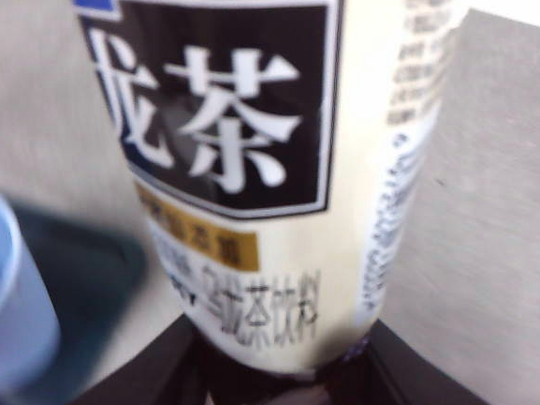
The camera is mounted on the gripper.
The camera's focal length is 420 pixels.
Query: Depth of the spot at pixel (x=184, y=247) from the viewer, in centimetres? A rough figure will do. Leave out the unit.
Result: 7
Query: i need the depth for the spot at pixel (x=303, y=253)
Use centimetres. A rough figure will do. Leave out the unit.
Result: 6
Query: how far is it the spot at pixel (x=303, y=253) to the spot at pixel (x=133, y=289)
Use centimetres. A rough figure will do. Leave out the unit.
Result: 24
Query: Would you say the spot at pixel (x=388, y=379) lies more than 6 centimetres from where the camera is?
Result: Yes
